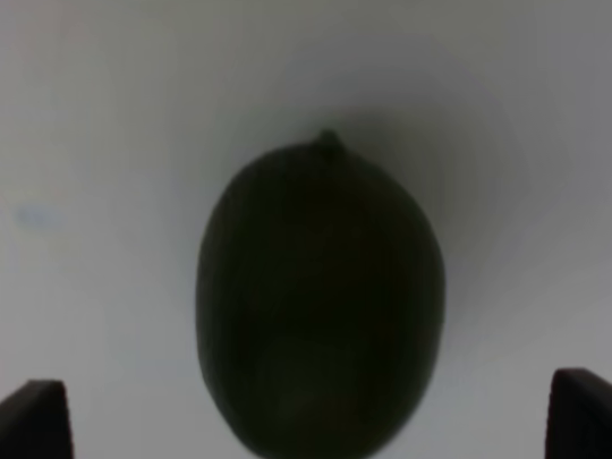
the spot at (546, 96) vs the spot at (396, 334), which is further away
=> The spot at (546, 96).
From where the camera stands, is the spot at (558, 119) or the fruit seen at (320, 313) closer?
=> The fruit seen at (320, 313).
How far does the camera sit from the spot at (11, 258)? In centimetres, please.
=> 19.2 centimetres.
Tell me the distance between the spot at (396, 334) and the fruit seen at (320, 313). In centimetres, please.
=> 1.8 centimetres.
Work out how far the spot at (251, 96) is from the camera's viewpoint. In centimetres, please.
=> 18.0 centimetres.
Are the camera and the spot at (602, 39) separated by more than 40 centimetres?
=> Nope.
